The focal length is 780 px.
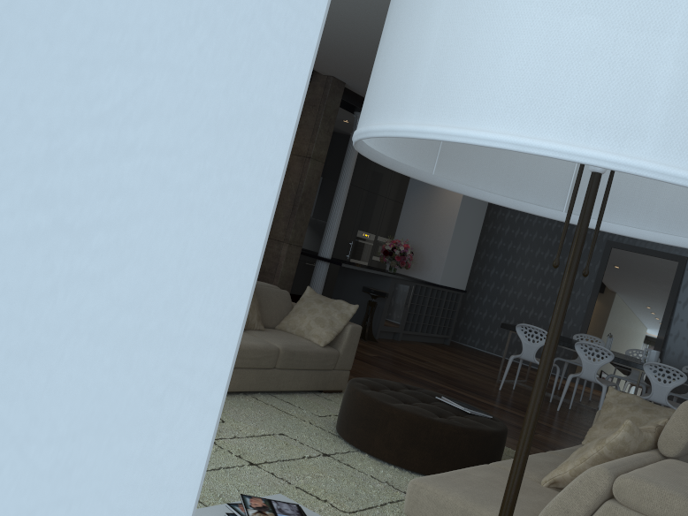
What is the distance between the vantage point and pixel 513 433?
6794mm

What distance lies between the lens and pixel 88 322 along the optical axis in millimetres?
226

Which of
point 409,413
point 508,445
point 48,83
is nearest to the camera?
point 48,83

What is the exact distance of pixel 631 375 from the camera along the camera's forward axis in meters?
10.4

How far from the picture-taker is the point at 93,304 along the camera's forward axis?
0.74 ft

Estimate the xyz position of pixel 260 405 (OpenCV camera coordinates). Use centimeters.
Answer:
(-55, 98, 519)

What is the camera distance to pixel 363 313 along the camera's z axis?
11.2m

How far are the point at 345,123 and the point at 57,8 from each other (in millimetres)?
12188

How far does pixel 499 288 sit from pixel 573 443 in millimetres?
6525

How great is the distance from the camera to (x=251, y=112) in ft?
0.86

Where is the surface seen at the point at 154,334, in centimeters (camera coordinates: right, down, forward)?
(-6, 2, 25)

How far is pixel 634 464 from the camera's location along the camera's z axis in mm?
3050

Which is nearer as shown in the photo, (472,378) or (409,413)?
(409,413)

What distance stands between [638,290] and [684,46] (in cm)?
1217

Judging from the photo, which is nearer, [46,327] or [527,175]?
[46,327]

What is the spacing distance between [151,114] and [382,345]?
34.1 feet

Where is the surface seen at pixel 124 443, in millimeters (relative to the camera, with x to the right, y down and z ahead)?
(-70, 59, 249)

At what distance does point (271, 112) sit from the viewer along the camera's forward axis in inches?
10.6

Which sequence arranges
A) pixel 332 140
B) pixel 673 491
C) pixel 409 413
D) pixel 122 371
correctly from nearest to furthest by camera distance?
pixel 122 371 < pixel 673 491 < pixel 409 413 < pixel 332 140

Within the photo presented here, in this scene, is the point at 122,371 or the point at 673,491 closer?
the point at 122,371

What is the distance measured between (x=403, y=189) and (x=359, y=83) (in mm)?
6212

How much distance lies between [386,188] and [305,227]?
18.4ft

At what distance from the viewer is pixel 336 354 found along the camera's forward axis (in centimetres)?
615
